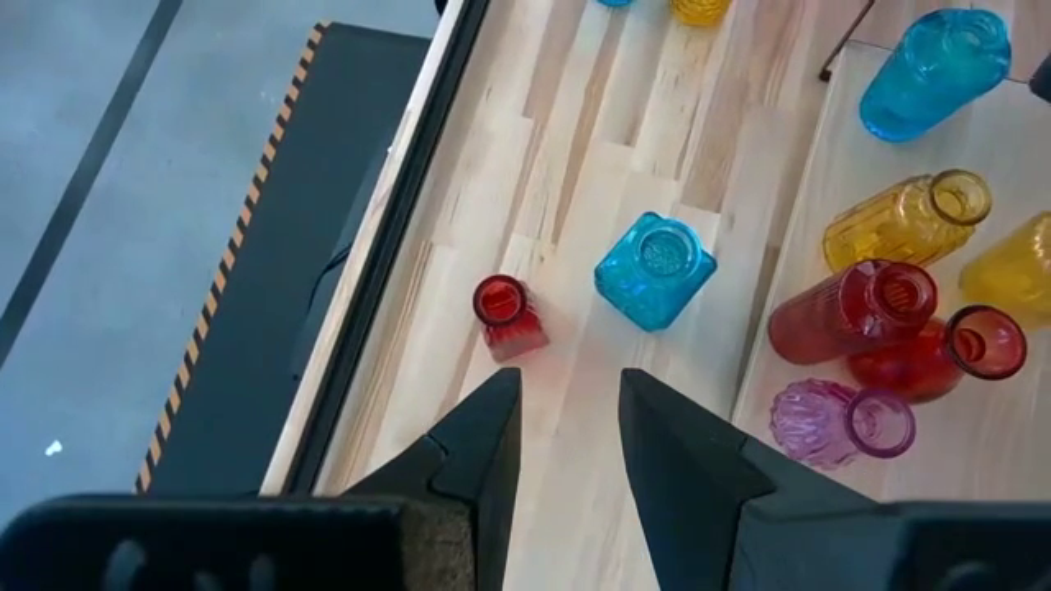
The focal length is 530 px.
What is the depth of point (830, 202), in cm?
43.1
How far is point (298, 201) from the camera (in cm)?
143.6
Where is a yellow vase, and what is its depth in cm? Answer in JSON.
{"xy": [1005, 279], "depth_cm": 36.4}
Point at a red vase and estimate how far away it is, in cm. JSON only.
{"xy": [504, 311], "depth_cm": 36.5}
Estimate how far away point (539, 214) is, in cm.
49.5
